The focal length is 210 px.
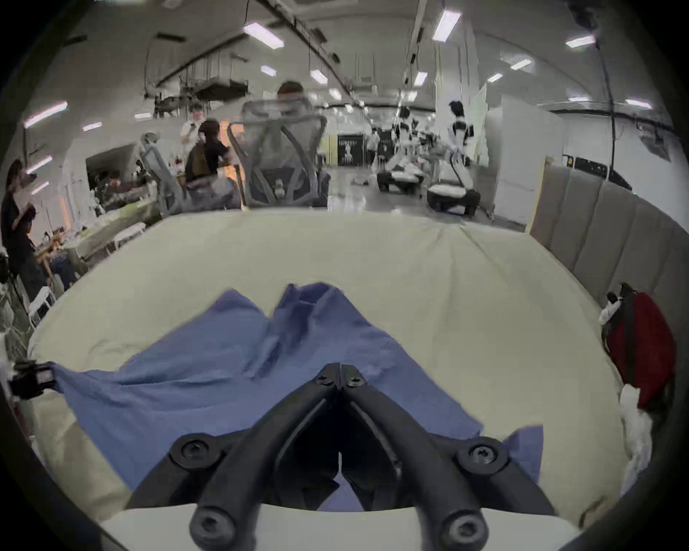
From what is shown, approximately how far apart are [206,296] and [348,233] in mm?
422

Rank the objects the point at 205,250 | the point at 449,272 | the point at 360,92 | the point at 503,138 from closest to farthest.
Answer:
the point at 449,272, the point at 205,250, the point at 503,138, the point at 360,92

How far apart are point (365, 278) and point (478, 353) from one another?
25.1cm

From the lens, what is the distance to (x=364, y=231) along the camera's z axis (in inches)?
24.84

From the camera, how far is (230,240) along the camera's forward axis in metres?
0.60

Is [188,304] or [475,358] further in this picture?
[188,304]

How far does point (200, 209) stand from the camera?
4.300 ft

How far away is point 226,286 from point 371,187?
376.5 cm

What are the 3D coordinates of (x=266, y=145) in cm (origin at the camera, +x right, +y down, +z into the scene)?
(-38.6, -64.9, 85.7)

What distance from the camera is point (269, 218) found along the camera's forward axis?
2.497 ft

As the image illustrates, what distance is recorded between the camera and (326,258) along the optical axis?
490 millimetres

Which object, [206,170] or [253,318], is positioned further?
[206,170]

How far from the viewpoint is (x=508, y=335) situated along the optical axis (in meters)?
0.27

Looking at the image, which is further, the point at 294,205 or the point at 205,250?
the point at 294,205

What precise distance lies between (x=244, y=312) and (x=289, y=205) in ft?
3.16

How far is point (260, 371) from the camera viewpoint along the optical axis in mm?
237

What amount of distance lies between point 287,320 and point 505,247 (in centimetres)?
69.4

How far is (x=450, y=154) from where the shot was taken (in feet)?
6.98

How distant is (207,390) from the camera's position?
0.668ft

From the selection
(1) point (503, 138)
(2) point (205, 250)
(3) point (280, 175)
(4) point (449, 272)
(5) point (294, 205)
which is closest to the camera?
(4) point (449, 272)

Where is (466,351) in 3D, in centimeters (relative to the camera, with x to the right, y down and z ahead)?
(18.1, 11.3, 26.0)

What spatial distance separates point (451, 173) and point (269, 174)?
2.97 metres

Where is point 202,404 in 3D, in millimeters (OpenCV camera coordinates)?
(-177, 161, 187)
